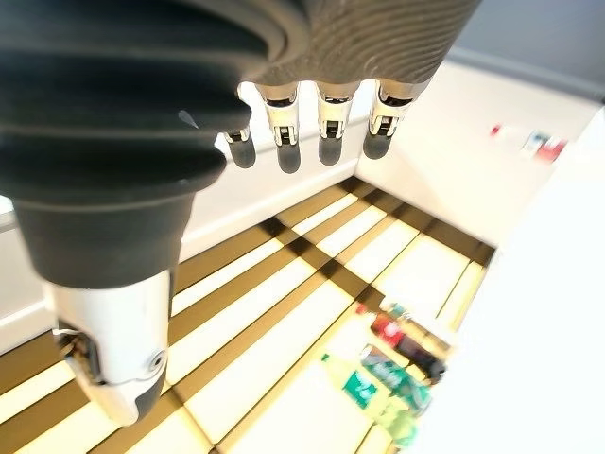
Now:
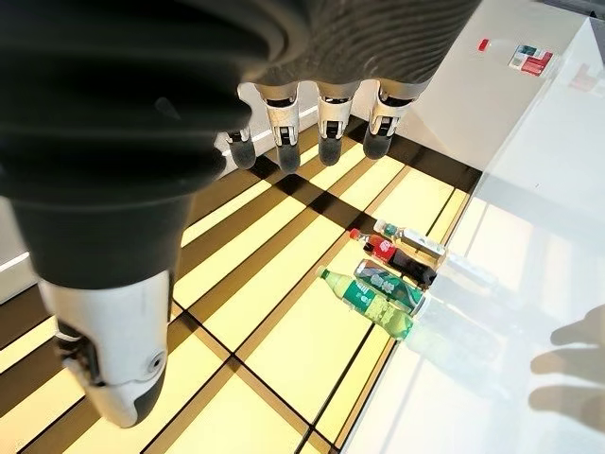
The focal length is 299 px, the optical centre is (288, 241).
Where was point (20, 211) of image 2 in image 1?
on the gripper
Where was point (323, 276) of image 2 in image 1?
[324, 359]
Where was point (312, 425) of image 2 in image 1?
out of view
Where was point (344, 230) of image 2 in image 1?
[352, 299]
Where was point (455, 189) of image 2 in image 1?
[470, 261]
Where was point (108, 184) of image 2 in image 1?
on the gripper
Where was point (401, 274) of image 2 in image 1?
[408, 363]
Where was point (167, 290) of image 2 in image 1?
on the gripper
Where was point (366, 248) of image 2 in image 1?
[372, 328]
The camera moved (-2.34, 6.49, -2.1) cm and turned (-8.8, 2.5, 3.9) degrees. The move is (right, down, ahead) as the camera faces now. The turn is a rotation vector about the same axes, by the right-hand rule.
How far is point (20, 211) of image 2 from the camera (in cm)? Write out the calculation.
Match in image 1: it moves with the camera, so can't triangulate
Depth: about 4.9 cm
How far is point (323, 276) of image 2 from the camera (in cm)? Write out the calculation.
Match in image 1: (324, 359)
Lens distortion: small
Without the rotation = (324, 359) rotated by (8.8, -2.5, -3.9) degrees = (315, 306)
Shift in y = 306 - 276 = 30 px
Pixels from centre = 306 - 241 = 65 px
Depth = (focal length * move down - pixels from centre * move ahead) / shift = (299 * 6.49 - 65 * (-2.1)) / 30 = (1940.51 - (-136.5)) / 30 = 2077.01 / 30 = 69.2 cm
